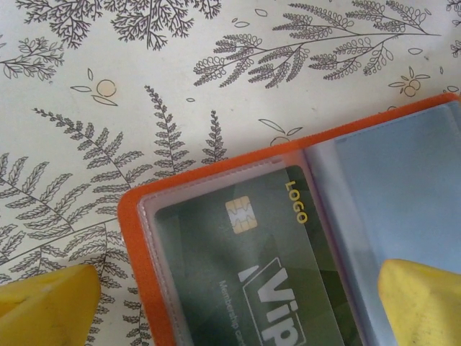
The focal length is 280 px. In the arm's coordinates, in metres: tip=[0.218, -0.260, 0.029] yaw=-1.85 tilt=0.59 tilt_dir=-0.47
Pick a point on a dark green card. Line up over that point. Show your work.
Dark green card: pixel (245, 289)
Going straight down, the gripper lands at: (238, 276)
Offset right in the picture ≈ 0.002 m
Offset up in the picture ≈ -0.004 m
Picture right, in the arm's axes = (cos(yaw), sin(yaw)) = (cos(-1.85), sin(-1.85)) = (-0.276, -0.961)
Picture up, in the arm's axes = (-sin(yaw), cos(yaw)) = (0.961, -0.276)
Move = offset right × picture right + offset up × picture up = 0.002 × (-0.276, -0.961) + (-0.004) × (0.961, -0.276) = (-0.004, -0.001) m
New position = tip + move = (0.218, -0.260) + (-0.004, -0.001) = (0.214, -0.261) m
Distance to move = √((-0.004)² + (-0.001)²) = 0.004 m
Lined up before moving (within 0.02 m)? 0.004 < 0.02, so yes
